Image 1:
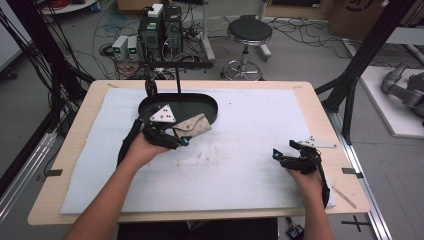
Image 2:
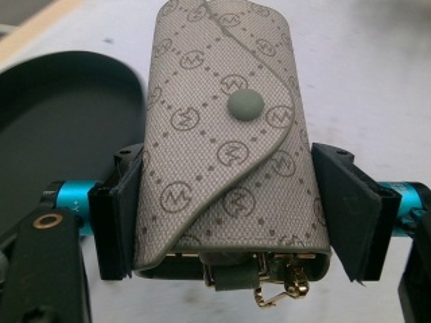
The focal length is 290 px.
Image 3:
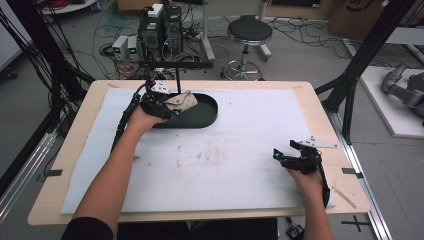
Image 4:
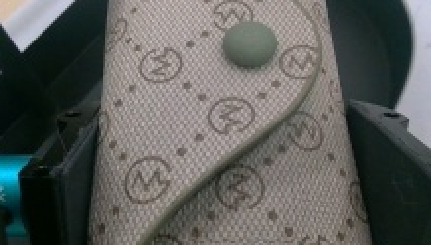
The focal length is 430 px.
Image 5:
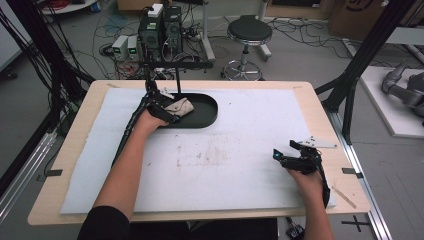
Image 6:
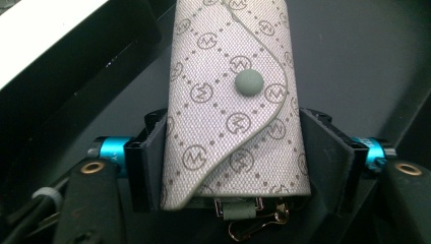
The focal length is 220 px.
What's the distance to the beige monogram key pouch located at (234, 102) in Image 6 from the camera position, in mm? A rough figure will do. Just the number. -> 74
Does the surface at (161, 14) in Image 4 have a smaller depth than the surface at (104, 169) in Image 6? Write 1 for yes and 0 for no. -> 0
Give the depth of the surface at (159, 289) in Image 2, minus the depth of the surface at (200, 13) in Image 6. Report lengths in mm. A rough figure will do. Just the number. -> 83
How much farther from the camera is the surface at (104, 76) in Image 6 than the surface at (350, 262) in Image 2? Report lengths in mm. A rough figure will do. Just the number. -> 48
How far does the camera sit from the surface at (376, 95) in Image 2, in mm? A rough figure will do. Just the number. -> 265
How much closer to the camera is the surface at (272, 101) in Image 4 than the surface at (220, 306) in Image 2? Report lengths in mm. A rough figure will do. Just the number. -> 91
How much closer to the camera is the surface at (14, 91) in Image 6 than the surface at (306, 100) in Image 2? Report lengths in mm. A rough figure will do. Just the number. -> 165
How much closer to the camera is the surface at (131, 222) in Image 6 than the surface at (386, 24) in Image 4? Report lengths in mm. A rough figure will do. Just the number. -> 107
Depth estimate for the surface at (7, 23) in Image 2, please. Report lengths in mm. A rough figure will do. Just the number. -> 1511
